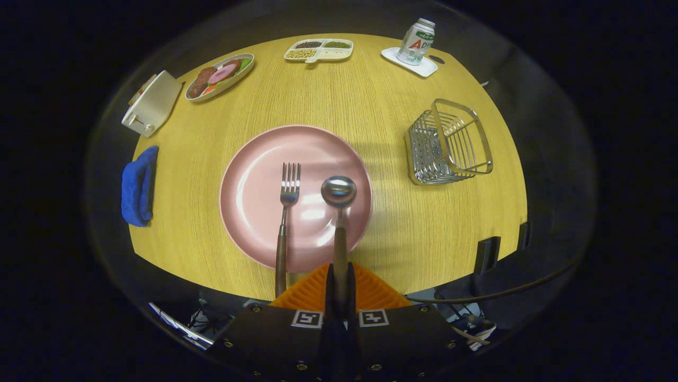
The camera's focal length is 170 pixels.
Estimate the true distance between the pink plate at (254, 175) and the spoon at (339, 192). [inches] about 4.8 in
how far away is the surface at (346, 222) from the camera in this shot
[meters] about 0.211 m
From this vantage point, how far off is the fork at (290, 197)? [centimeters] about 21.1 cm
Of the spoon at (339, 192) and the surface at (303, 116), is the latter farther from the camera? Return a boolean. true
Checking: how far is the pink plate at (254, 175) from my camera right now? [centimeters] about 21.2 cm
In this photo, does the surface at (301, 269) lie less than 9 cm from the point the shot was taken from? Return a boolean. false
